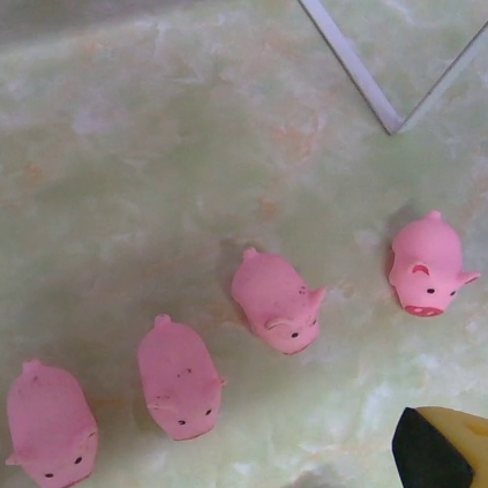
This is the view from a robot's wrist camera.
Question: To pick up the pink-topped toy at (426, 276), how wide is it across? Report lengths in cm.
Answer: 3.6 cm.

Question: Where along the depth axis is the pink-topped toy at (426, 276), counting from the camera? Report lengths in cm.
Answer: 20.7 cm.

